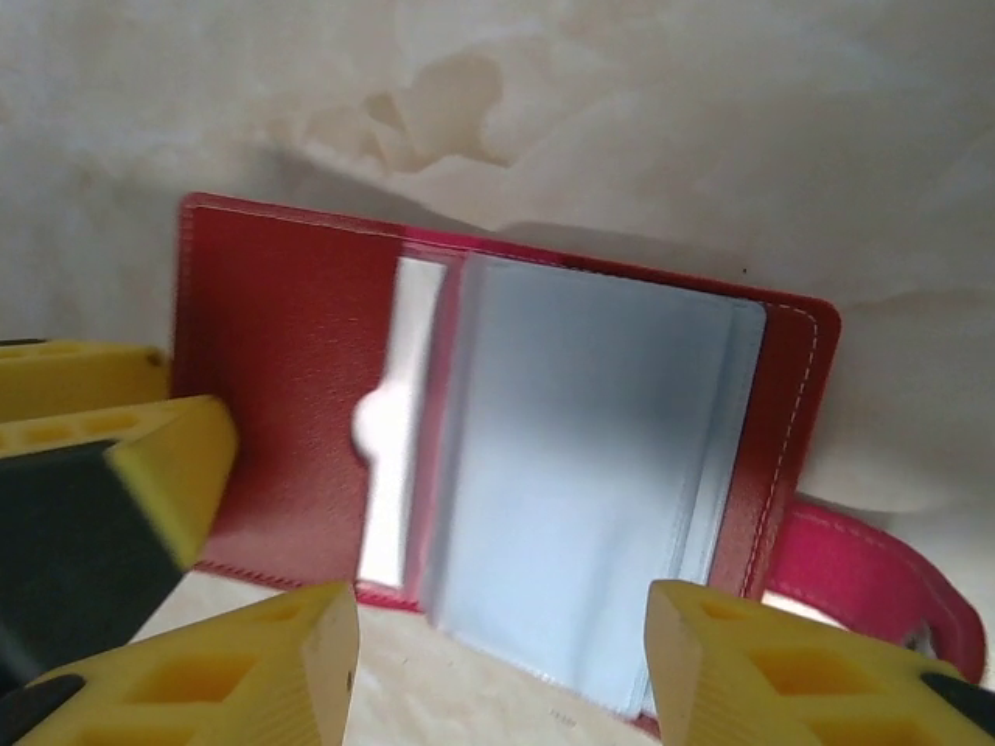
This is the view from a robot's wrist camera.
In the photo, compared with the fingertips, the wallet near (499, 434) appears higher.
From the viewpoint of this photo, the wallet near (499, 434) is 14.1 centimetres away.
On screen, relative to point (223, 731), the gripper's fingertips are higher.
